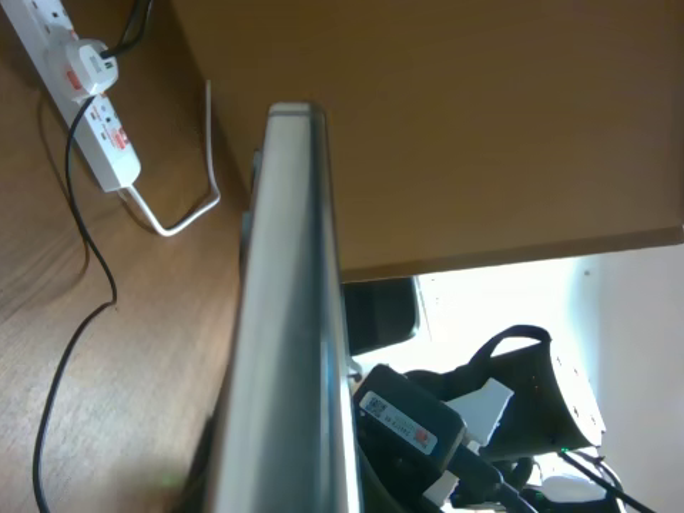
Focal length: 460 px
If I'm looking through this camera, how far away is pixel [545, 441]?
25.0 centimeters
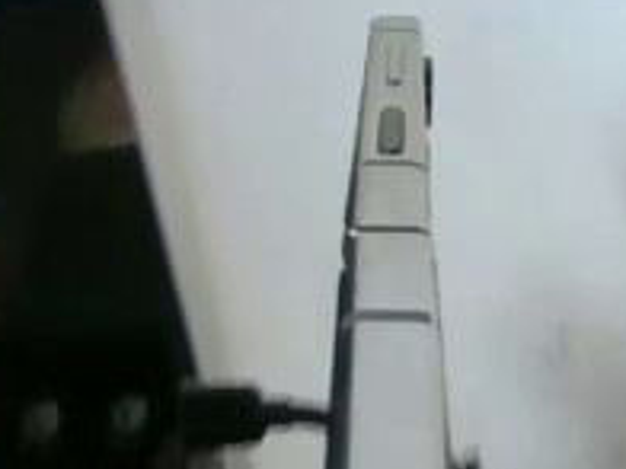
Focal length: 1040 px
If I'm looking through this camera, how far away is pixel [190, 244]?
56.0 centimeters
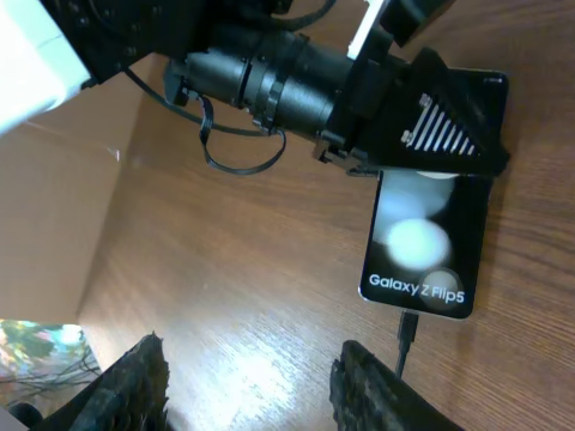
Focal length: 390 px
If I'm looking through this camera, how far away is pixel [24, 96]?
17.6 centimeters
